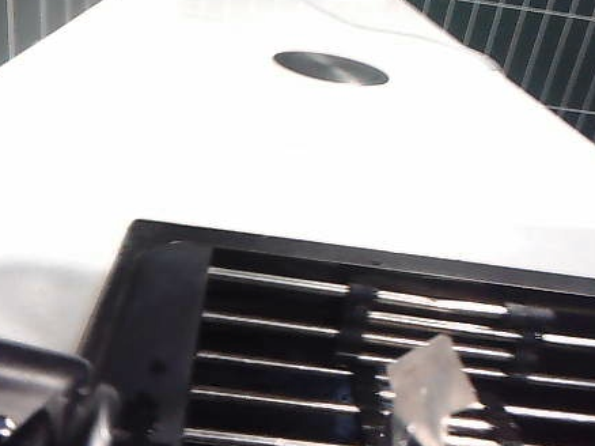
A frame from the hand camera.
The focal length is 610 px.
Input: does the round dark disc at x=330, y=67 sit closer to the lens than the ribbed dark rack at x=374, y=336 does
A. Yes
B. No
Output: B
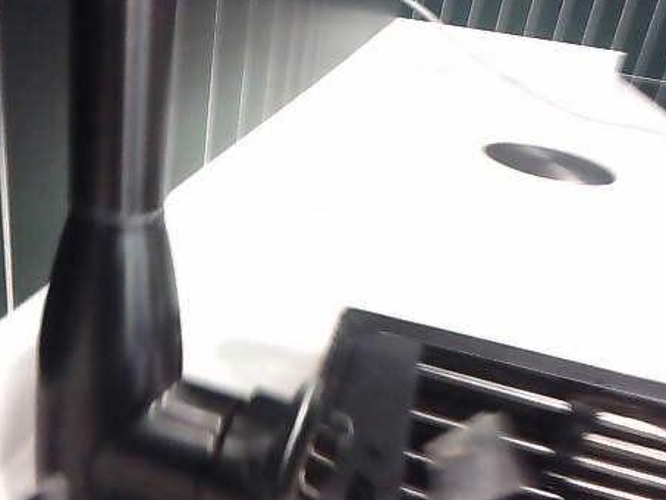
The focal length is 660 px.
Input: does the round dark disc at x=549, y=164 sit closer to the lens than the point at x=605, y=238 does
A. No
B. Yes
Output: A
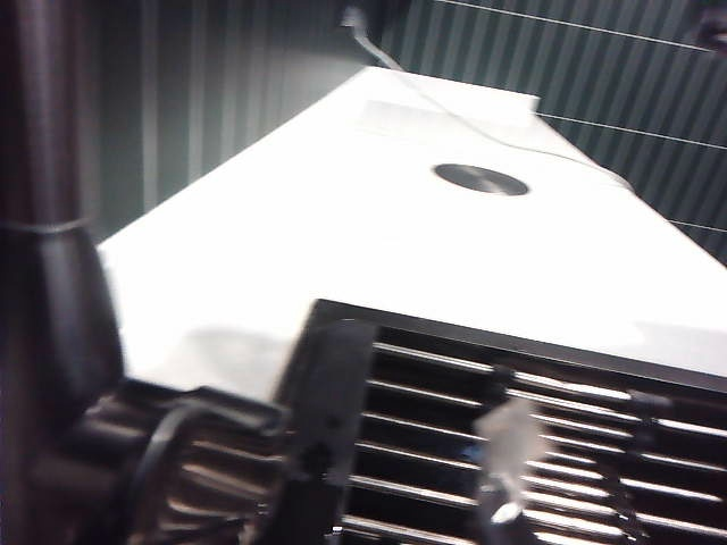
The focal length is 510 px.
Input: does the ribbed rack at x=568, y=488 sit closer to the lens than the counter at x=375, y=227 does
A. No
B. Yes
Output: B
